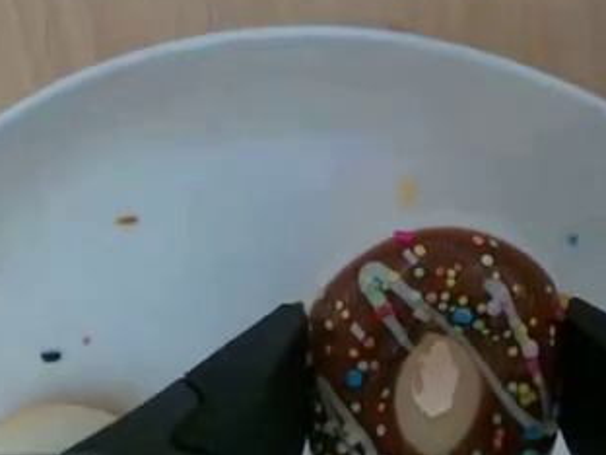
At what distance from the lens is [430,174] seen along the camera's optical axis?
0.11m

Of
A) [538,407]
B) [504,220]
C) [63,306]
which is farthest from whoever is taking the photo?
[63,306]

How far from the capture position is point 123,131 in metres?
0.12

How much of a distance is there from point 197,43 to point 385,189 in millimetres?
41

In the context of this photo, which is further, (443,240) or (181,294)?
(181,294)

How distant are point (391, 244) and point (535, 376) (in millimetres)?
28

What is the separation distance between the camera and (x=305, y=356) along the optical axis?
0.10 metres

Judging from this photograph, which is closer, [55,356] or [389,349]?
[389,349]

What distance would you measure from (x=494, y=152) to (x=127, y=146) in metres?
0.07

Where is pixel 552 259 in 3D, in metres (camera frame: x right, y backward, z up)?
(0.045, -0.110, -0.006)

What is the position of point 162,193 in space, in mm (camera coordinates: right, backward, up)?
(-26, -123, 7)

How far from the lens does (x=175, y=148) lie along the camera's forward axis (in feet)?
0.39

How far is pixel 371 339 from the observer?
0.293 feet

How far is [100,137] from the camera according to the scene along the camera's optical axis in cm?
11.8

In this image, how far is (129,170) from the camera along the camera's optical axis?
0.398ft

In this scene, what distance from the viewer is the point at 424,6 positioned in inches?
4.32

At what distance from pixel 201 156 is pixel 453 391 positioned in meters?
0.06

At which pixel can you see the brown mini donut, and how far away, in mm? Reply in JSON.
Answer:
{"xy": [434, 384], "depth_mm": 88}
